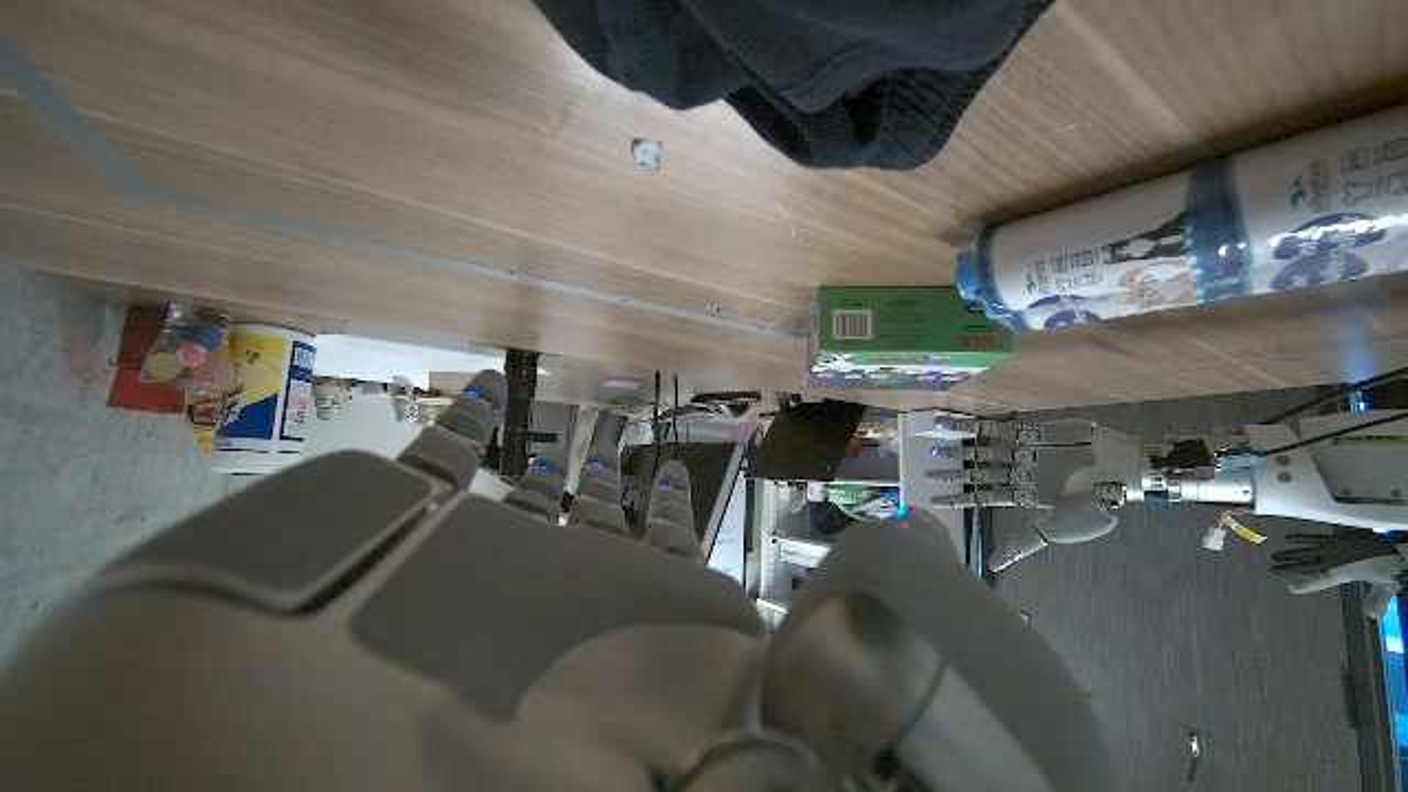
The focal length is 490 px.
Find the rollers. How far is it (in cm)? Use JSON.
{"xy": [1211, 232], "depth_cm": 23.1}
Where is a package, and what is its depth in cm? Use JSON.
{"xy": [914, 326], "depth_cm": 40.7}
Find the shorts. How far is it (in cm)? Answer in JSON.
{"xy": [795, 64], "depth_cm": 13.9}
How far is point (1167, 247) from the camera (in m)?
0.24
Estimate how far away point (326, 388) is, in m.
1.28
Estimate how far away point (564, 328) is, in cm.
57.7
